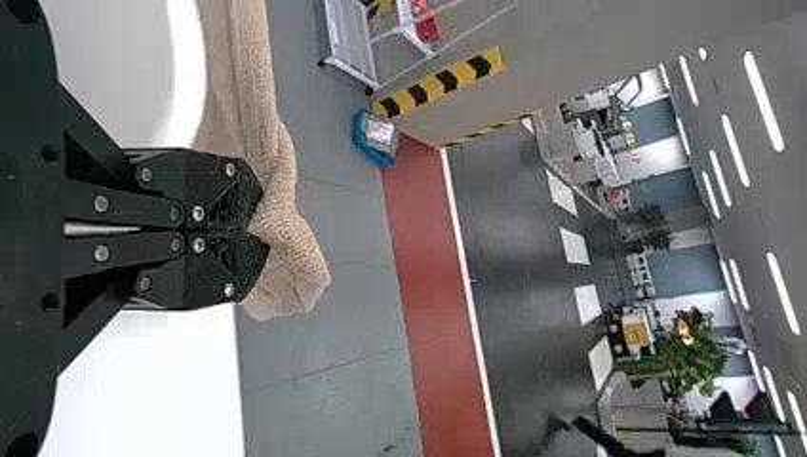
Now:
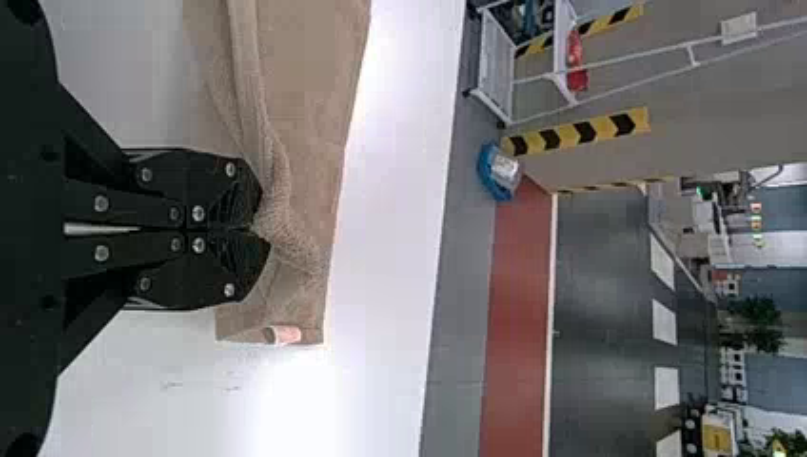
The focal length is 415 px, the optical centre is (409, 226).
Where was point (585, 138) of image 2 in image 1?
[448, 86]
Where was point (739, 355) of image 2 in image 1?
[642, 257]
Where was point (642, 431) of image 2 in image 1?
[573, 348]
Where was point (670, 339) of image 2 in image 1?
[583, 260]
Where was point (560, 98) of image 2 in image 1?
[416, 51]
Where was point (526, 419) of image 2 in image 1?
[460, 369]
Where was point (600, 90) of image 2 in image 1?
[452, 36]
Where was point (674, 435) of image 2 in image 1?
[602, 341]
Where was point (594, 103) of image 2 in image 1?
[449, 51]
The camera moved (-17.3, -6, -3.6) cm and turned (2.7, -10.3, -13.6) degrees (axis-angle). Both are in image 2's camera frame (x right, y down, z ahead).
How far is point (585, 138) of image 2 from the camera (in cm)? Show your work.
In image 1: (448, 86)
Lens distortion: small
Without the rotation = (448, 86) rotated by (-2.7, 10.3, 13.6) degrees = (555, 124)
Parallax in x = 555 - 585 = -30 px
Pixels from centre = 555 - 409 = 146 px
Depth = (focal length · move right - pixels from centre · move ahead) / parallax = (415 · (-17.3) - 146 · (-3.6)) / (-30) = (-7179.5 - (-525.6)) / (-30) = -6653.9 / (-30) = 221.8 cm
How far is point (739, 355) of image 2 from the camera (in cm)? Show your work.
In image 1: (642, 257)
Lens distortion: small
Without the rotation = (642, 257) rotated by (-2.7, 10.3, 13.6) degrees = (735, 353)
Parallax in x = 735 - 739 = -4 px, too small to triangulate
Depth by eye ≈ 1163.5 cm
